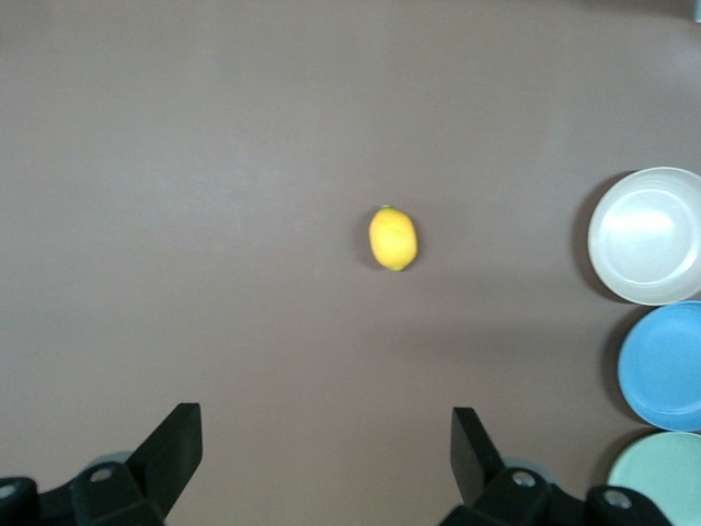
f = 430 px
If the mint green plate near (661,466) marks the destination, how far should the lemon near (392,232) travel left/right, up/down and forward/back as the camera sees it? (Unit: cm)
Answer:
Right: 42 centimetres, down: 35 centimetres and forward: 7 centimetres
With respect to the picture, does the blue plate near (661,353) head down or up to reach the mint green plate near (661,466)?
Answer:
Down
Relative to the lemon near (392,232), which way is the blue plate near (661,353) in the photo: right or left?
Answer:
Right
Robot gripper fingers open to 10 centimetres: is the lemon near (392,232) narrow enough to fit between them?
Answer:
Yes
